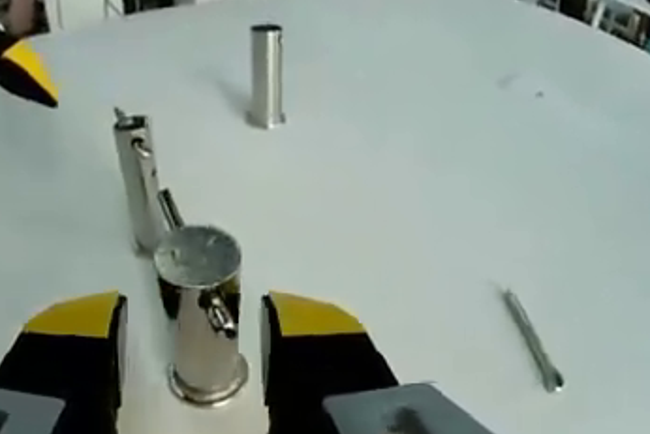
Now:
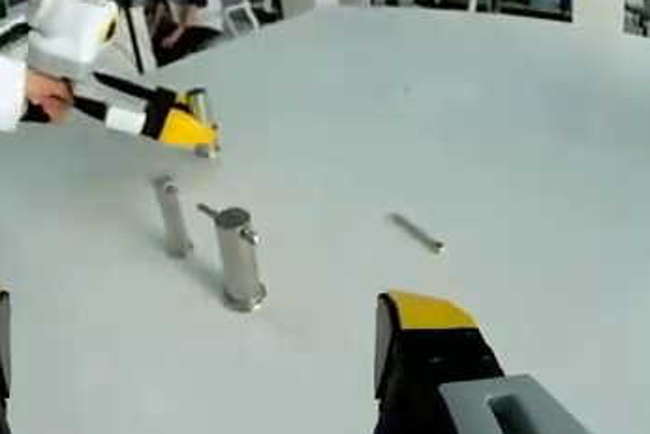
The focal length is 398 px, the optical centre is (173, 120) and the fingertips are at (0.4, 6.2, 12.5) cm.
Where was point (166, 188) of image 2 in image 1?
[132, 140]
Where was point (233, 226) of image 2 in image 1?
[192, 282]
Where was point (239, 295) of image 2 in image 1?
[193, 380]
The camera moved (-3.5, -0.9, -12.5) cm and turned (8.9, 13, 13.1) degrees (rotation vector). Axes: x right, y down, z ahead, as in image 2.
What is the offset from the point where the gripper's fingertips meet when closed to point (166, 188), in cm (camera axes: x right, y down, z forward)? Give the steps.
Match in image 1: (132, 140)
Lens distortion: small
Without the rotation = (132, 140) rotated by (-8.9, -13, -13.1) degrees = (49, 226)
Parallax in x = 49 − 166 = -117 px
Pixels from centre = 49 − 173 = -124 px
Depth = (focal length × move right − pixels from centre × move ahead) / parallax = (398 × (-3.5) − (-124) × (-12.5)) / (-117) = (-1393 − 1550) / (-117) = -2943 / (-117) = 25.2 cm
Right of the camera = (x − centre x) × depth / focal length = (166 − 173) × 25.2 / 398 = -0.4 cm
Down from the camera = (y − centre y) × depth / focal length = (188 − 120) × 25.2 / 398 = 4.3 cm
Offset = (right, down, depth) − fingertips = (-0.4, 4.3, 25.2) − (0.4, 6.2, 12.5) = (-0.8, -1.9, 12.7) cm
If I closed now, would that point be between the fingertips? no
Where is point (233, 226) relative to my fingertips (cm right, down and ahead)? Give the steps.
Match in image 1: (192, 282)
Lens distortion: small
Without the rotation = (192, 282) rotated by (-8.9, -13, -13.1) degrees = (147, 361)
Parallax in y = 361 − 226 = 135 px
Pixels from centre = 361 − 120 = 241 px
Depth = (focal length × move down − pixels from centre × move ahead) / parallax = (398 × (-0.9) − 241 × (-12.5)) / 135 = (-358.2 − (-3012.5)) / 135 = 2654.3 / 135 = 19.7 cm
Right of the camera ≈ 3.1 cm
Down from the camera ≈ 5.4 cm
Offset = (right, down, depth) − fingertips = (3.1, 5.4, 19.7) − (0.4, 6.2, 12.5) = (2.7, -0.8, 7.2) cm
If I closed now, would that point be between the fingertips? no
